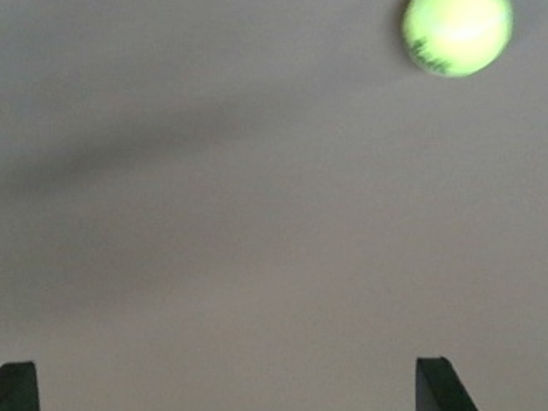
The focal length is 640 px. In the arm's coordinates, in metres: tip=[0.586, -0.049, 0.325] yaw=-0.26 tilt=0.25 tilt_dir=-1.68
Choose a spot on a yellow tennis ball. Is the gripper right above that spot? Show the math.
Yellow tennis ball: pixel (459, 17)
Where the gripper would land: (232, 58)
Offset right in the image ≈ 0.148 m
Offset up in the image ≈ 0.036 m
Image right, in the arm's axes = (cos(yaw), sin(yaw)) = (cos(-0.26), sin(-0.26)) = (0.966, -0.257)
Image up, in the arm's axes = (-sin(yaw), cos(yaw)) = (0.257, 0.966)
Move = offset right × image right + offset up × image up = 0.148 × (0.966, -0.257) + 0.036 × (0.257, 0.966) = (0.152, -0.003) m
Target = tip + move = (0.586, -0.049) + (0.152, -0.003) = (0.738, -0.052) m
Distance to move = √(0.152² + (-0.003)²) = 0.152 m
Lined up (within 0.02 m)? 0.152 ≥ 0.02, so no
